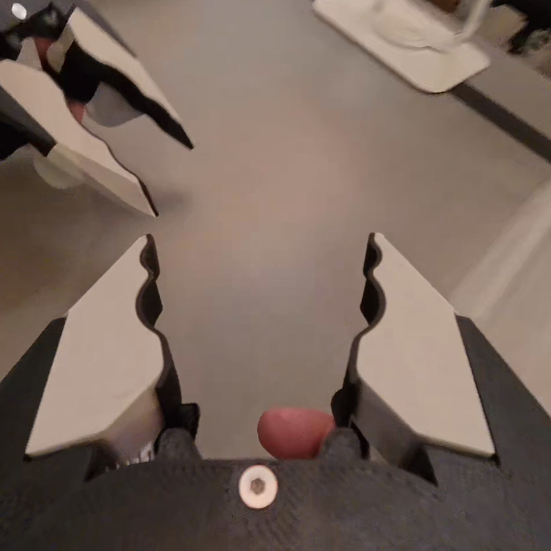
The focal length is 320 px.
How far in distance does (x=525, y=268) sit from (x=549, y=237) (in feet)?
0.191

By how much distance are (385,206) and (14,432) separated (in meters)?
0.308

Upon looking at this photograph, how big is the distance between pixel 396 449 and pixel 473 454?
0.53 inches

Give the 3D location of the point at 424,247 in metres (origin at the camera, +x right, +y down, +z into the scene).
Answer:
(0.133, -0.026, 0.296)

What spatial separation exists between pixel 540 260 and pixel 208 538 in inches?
14.87

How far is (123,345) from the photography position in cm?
7.7

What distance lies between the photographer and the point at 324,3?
0.449m

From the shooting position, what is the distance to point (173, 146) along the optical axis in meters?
0.289

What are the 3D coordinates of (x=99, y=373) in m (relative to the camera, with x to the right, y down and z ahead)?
(-0.039, 0.021, 0.070)

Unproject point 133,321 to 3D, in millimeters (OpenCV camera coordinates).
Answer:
(-37, 12, 83)

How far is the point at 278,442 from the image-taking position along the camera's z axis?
122mm

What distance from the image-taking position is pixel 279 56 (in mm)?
382

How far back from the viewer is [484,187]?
346 mm

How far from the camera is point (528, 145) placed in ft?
1.297

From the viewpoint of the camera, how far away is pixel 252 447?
0.657 feet

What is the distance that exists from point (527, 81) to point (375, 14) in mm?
236

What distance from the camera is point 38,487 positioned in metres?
0.052
